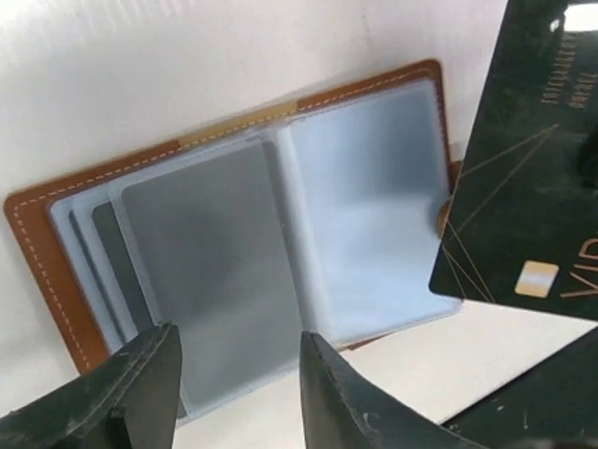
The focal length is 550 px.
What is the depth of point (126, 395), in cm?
9.4
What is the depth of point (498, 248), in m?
0.148
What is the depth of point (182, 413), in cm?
20.1
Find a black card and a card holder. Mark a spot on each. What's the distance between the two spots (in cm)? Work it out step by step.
Black card: pixel (594, 49), depth ≈ 11.7 cm
Card holder: pixel (278, 223), depth ≈ 19.0 cm
Offset across the image ≈ 7.2 cm
Depth offset = 19.0 - 11.7 = 7.3 cm
Straight-line distance = √(offset across the image² + depth offset²) = √(7.2² + 7.3²) = 10.3 cm
